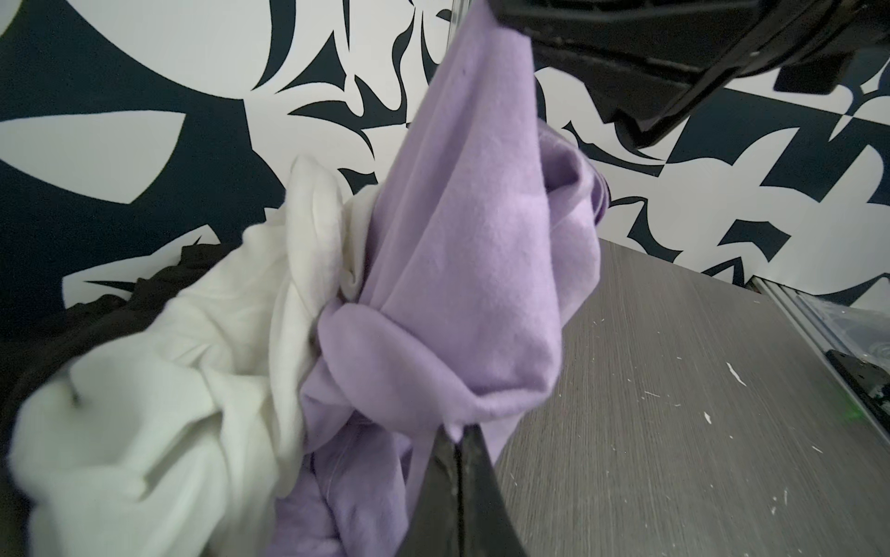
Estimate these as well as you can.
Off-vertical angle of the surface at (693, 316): 90°
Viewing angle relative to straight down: 55°
